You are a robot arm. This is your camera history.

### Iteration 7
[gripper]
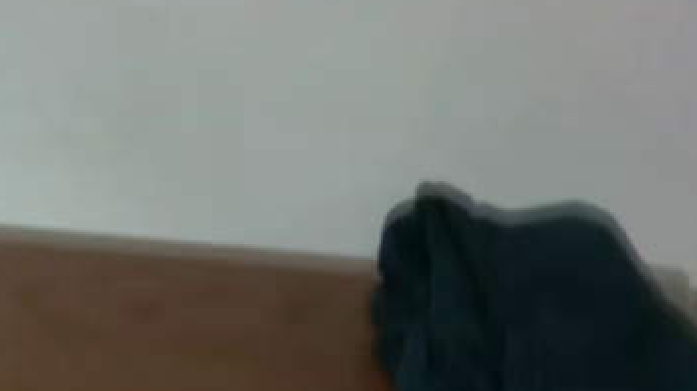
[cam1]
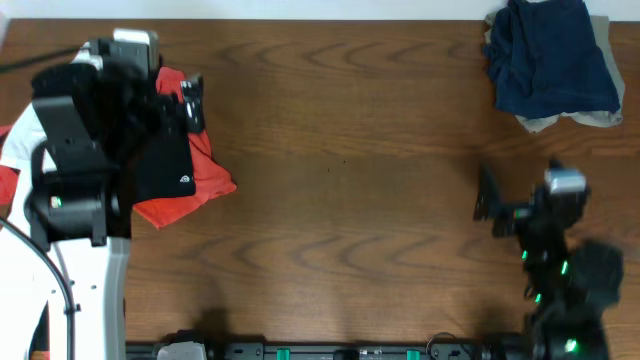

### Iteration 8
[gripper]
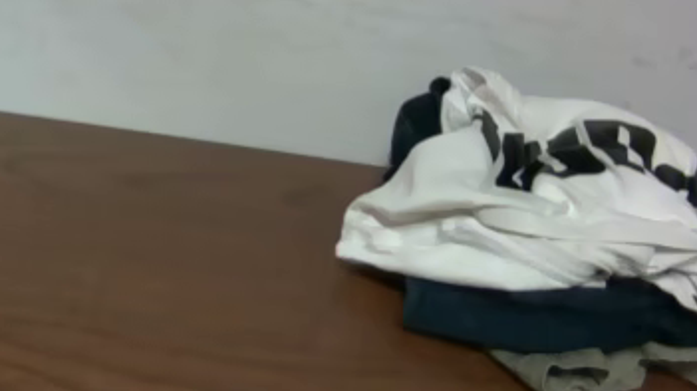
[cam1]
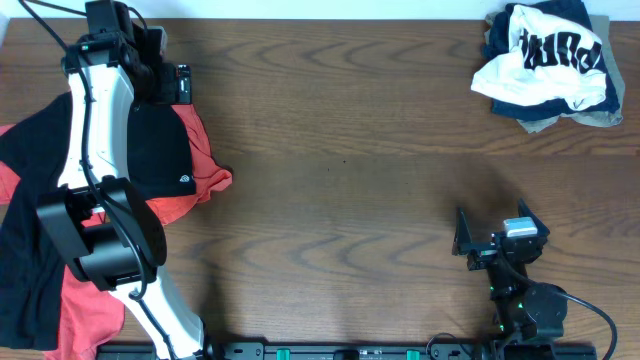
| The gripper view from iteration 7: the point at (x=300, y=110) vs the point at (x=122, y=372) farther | point at (x=300, y=110) |
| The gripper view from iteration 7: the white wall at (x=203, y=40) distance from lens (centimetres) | 54.4 |
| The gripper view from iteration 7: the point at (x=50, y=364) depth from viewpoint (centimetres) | 47.2 |
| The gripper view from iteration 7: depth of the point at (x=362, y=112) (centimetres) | 58.1 |
